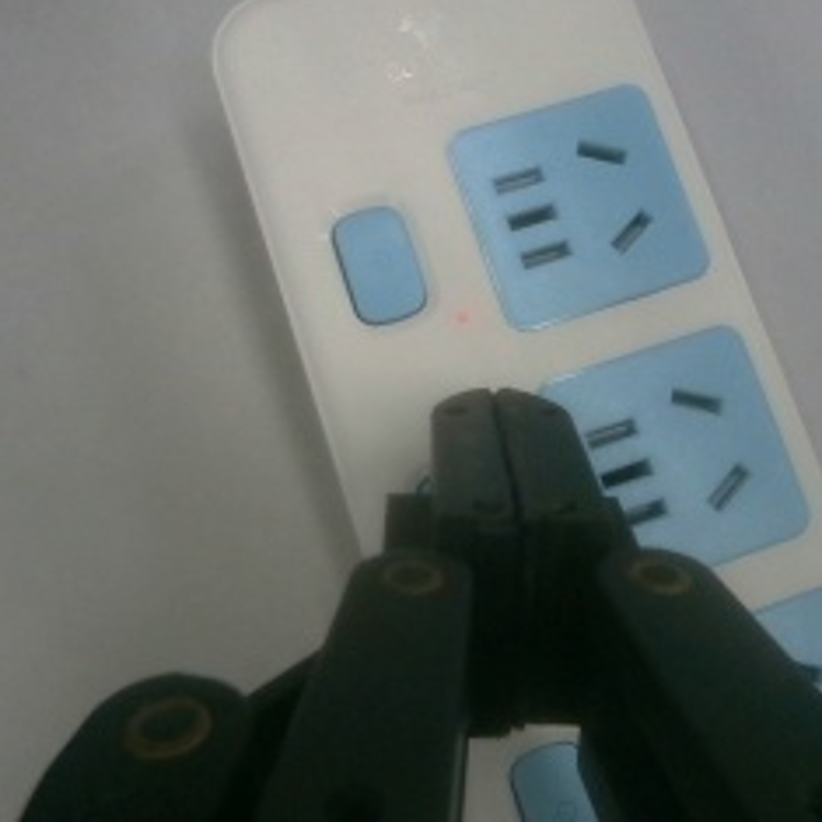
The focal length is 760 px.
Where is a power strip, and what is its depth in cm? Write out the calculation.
Position in the image: (494, 232)
Opposite edges: (329, 441), (744, 284)
Apparent size = √((744 − 329)² + (441 − 284)²) = 444 px
True size ≈ 6.9 cm
Distance = focal length × true size ÷ apparent size = 760 × 6.9 ÷ 444 = 11.8 cm
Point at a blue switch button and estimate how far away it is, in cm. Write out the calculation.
Position in the image: (372, 246)
Opposite edges: (362, 210), (398, 319)
Apparent size = √((398 − 362)² + (319 − 210)²) = 115 px
True size ≈ 1.8 cm
Distance = focal length × true size ÷ apparent size = 760 × 1.8 ÷ 115 = 11.9 cm
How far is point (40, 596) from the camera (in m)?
0.134
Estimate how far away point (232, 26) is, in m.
0.121
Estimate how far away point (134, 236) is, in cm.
14.4
